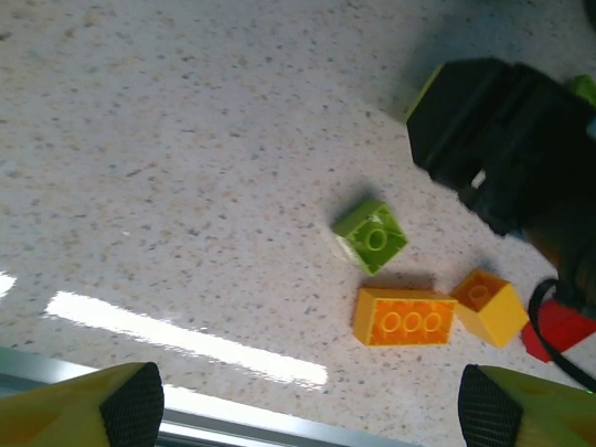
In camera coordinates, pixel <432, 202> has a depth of 284mm.
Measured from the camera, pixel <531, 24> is 286mm away.
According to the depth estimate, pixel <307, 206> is 253mm from the camera.
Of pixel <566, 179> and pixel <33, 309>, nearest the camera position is pixel <566, 179>.
